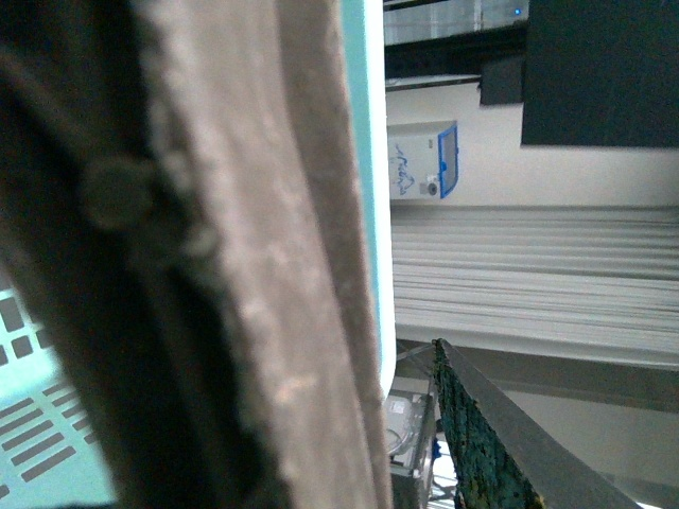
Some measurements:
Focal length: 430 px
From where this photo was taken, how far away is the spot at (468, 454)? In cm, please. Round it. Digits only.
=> 8
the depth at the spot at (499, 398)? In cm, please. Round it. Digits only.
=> 8
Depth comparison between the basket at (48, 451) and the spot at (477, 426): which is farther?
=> basket at (48, 451)
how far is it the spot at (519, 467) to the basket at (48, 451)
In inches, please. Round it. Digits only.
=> 12
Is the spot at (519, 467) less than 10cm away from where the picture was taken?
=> yes
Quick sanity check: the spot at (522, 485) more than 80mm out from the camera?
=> no
